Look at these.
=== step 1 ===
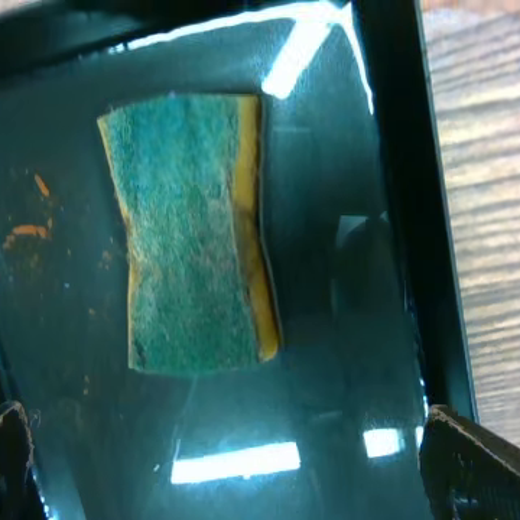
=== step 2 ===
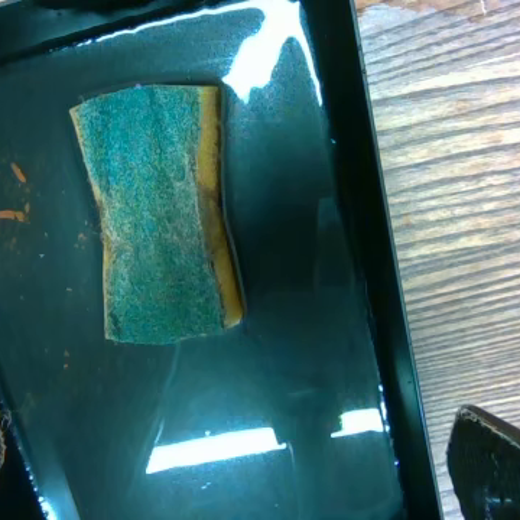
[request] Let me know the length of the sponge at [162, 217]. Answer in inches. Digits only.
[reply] 3.7
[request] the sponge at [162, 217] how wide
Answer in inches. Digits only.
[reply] 1.8
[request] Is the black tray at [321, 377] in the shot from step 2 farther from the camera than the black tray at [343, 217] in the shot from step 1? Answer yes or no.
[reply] Yes
